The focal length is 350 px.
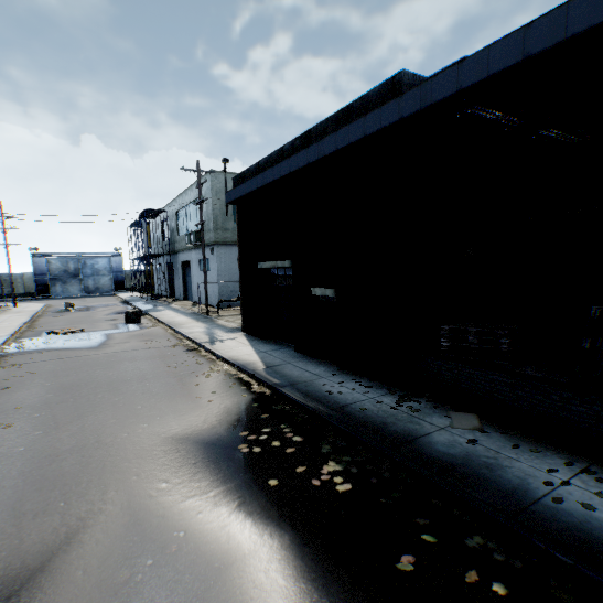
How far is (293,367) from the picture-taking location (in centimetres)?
1073

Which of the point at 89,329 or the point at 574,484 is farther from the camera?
the point at 89,329

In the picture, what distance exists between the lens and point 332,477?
5403 mm

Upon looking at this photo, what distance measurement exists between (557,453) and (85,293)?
5798 cm

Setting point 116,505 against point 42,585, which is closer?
point 42,585

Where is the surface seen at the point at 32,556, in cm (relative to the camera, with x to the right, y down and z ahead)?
(-317, 300, 383)

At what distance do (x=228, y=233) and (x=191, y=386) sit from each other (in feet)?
59.6

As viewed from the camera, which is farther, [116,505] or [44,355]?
[44,355]

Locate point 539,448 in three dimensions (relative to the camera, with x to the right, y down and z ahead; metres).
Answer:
(3.86, 2.41, 5.91)

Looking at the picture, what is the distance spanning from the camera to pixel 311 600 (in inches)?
133

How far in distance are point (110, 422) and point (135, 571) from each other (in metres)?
4.45

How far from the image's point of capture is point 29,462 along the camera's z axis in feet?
19.1

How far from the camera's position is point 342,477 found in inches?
213

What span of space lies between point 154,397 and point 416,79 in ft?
32.0

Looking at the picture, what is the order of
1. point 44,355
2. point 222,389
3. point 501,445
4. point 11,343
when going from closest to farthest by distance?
point 501,445 → point 222,389 → point 44,355 → point 11,343

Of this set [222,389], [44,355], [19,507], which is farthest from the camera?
[44,355]

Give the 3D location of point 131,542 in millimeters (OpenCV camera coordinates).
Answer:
(-2080, 2947, 4054)

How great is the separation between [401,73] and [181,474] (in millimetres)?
9070

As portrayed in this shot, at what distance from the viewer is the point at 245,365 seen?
11062mm

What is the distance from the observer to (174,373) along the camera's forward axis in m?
11.0

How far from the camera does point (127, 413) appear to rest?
7.87 m

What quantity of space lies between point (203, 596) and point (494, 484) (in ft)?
13.1

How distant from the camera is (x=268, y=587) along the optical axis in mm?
3504
